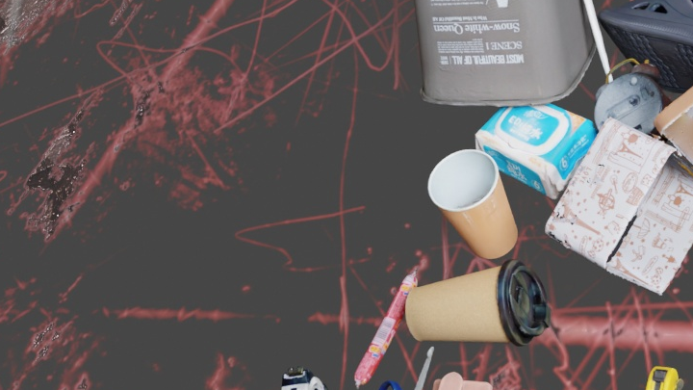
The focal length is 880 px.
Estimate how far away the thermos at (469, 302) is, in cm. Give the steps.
Edges: (409, 332), (545, 293)
True size parallel to the image plane: about 15.3 cm
Apparent size = sqrt((545 - 409)^2 + (332 - 293)^2) = 141 px
Distance from the camera = focal length * true size / apparent size = 880 * 15.3 / 141 = 95.5 cm
